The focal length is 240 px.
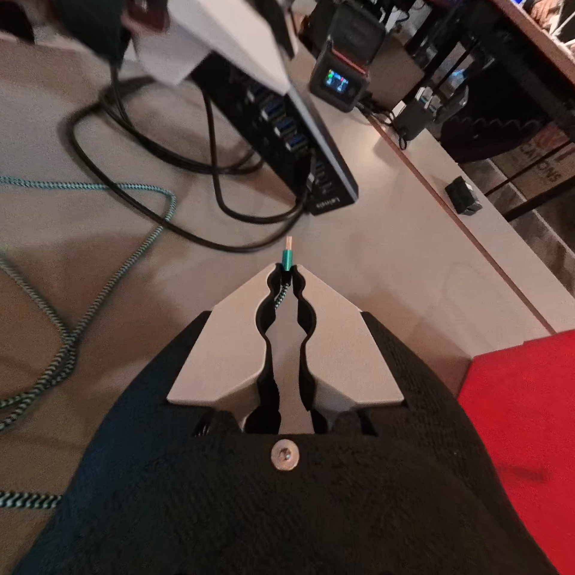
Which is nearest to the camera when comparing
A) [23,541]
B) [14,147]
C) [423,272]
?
[23,541]

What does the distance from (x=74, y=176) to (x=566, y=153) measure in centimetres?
413.3

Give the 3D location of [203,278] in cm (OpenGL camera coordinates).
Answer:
(-6.4, 0.7, -18.4)

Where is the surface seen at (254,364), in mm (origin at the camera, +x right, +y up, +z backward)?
(-10, -24, -74)

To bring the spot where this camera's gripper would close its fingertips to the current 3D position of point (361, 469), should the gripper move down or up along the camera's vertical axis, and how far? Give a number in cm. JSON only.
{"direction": "down", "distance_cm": 4.9}

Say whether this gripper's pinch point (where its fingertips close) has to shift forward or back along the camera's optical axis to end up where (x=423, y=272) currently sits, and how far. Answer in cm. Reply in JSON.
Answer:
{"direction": "forward", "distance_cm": 14.7}

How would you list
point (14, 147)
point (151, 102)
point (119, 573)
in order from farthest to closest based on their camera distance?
1. point (151, 102)
2. point (14, 147)
3. point (119, 573)

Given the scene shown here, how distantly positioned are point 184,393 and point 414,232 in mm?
347

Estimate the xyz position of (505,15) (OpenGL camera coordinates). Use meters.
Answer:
(0.926, 1.157, -1.026)

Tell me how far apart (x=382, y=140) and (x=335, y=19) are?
0.548ft

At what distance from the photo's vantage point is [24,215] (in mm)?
152

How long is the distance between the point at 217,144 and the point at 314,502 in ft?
0.926

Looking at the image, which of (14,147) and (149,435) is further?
(14,147)

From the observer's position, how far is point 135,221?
0.588ft

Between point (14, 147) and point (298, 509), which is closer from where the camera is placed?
point (298, 509)

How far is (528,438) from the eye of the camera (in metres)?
0.157

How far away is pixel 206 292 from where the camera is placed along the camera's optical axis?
0.592 feet

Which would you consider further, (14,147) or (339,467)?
(14,147)

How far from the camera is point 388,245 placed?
0.962 feet

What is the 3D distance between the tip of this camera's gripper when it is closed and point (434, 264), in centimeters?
25.5

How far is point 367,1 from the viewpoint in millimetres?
1743

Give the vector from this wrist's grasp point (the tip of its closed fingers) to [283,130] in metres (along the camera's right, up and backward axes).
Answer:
(-0.003, 0.098, -0.017)

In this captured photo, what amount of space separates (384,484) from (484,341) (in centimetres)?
33.8

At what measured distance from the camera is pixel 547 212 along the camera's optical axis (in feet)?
9.234

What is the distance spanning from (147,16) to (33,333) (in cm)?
16.4

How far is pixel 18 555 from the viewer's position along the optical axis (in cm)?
10.3

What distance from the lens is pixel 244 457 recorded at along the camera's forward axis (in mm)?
50
